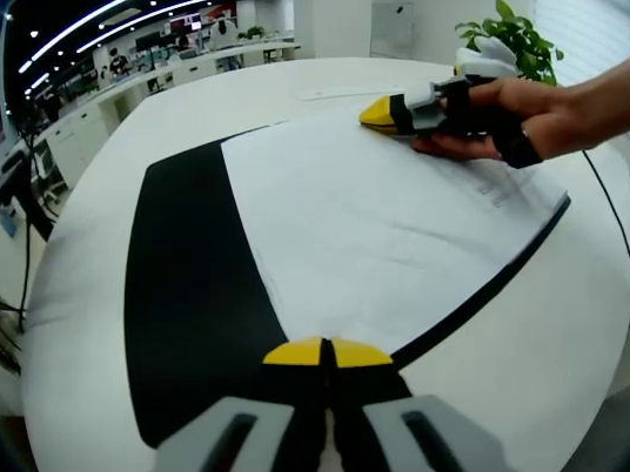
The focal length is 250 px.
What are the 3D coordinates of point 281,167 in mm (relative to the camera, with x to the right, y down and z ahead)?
(-33, -68, 237)

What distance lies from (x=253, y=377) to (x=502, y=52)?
32.2cm

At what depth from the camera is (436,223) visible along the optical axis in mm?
172

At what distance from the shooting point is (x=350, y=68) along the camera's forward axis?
649 millimetres

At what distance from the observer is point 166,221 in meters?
0.197

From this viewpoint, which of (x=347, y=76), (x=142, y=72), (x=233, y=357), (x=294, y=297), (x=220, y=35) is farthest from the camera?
(x=142, y=72)

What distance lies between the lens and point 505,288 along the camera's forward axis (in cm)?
13.6

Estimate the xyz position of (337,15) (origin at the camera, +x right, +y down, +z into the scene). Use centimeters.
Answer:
(21.5, -238.0, 188.0)

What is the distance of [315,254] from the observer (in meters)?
0.163

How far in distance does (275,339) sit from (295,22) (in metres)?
3.280

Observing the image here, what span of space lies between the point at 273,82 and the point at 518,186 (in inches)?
22.35

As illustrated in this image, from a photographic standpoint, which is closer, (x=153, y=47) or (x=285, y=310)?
(x=285, y=310)

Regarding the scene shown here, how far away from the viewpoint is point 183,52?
8.291 feet

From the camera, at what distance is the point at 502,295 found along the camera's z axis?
133 millimetres

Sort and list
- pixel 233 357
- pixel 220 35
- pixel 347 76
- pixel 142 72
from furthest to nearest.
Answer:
pixel 142 72 > pixel 220 35 > pixel 347 76 > pixel 233 357

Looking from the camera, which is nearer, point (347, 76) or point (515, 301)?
point (515, 301)

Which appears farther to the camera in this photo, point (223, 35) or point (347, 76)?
point (223, 35)

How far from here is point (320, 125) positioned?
0.987 feet

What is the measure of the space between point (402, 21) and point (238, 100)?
311.2 cm

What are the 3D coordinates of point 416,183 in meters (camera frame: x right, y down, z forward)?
(0.091, -0.047, 0.205)

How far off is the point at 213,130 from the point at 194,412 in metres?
0.354

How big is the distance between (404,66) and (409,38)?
7.676 ft

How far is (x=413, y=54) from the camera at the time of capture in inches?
88.86
